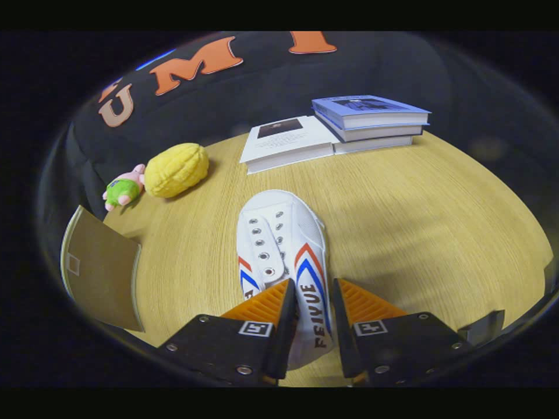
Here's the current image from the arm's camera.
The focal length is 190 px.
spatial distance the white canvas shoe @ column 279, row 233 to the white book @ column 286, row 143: 0.238 m
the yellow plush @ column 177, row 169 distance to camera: 0.314 m
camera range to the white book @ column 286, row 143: 0.343 m
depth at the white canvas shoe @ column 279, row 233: 0.174 m
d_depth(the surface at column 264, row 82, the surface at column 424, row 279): 0.388 m
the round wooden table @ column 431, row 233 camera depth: 0.163 m
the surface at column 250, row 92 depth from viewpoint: 0.548 m
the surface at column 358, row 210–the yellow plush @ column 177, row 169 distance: 0.316 m
